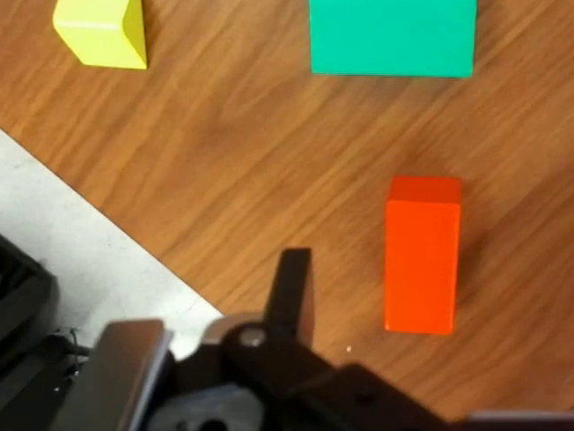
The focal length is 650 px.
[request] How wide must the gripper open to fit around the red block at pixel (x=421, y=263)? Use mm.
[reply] 30 millimeters, roughly.
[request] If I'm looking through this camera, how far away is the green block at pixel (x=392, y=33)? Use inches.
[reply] About 9.6 inches from the camera.
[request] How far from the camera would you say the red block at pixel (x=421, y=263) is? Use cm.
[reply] The camera is 27.1 centimeters from the red block at pixel (x=421, y=263).
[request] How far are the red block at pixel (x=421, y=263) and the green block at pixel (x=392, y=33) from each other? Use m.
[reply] They're about 0.094 meters apart.
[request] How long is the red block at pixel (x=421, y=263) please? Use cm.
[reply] Probably 6.9 centimeters.
